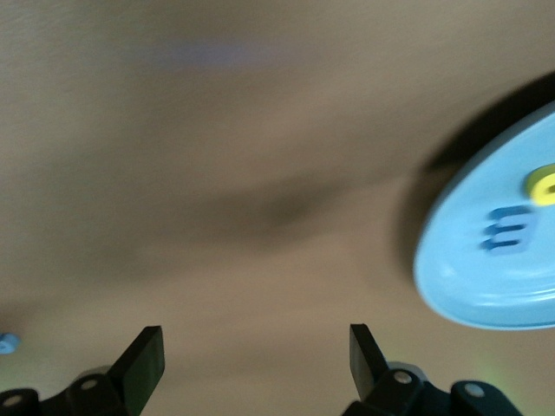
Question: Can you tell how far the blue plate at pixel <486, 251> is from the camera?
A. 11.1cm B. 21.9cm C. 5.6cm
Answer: B.

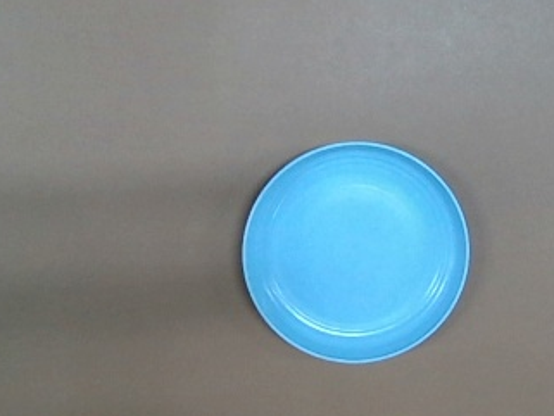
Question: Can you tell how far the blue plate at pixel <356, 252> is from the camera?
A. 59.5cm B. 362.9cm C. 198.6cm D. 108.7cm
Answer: A.

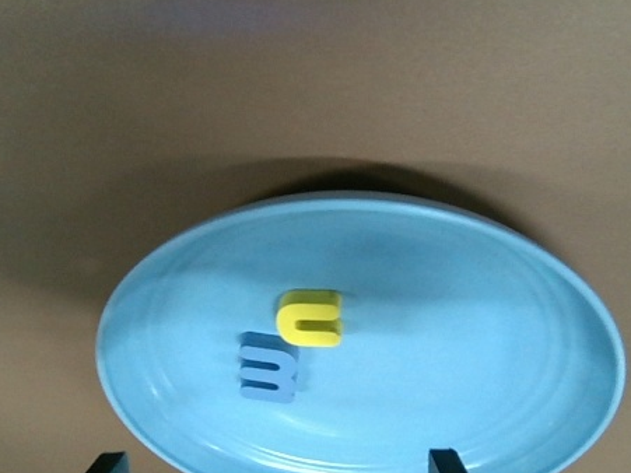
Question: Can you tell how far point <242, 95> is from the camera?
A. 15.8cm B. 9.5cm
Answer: A.

